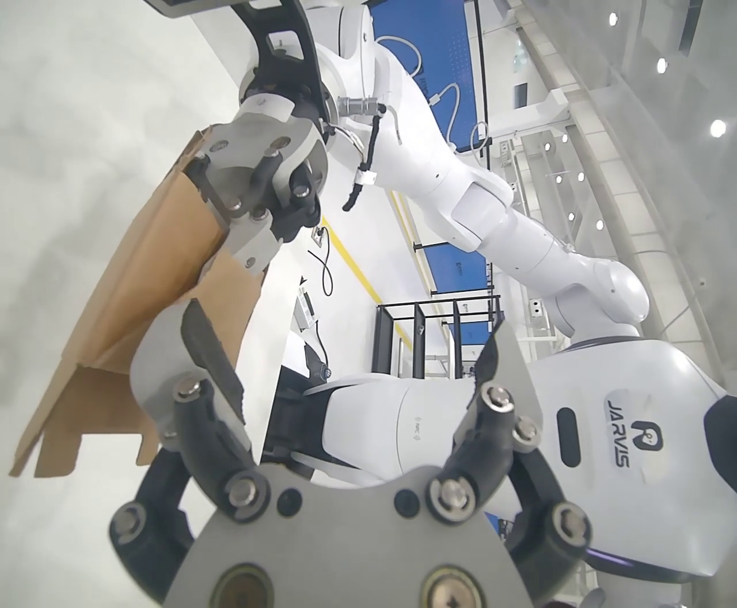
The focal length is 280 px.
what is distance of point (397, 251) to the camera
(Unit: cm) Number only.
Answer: 350.0
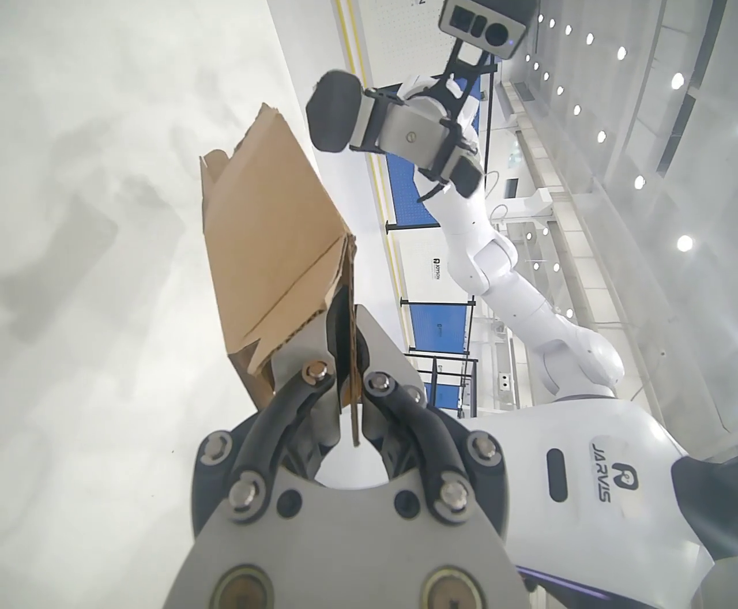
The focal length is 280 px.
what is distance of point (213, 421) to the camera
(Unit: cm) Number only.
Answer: 35.7
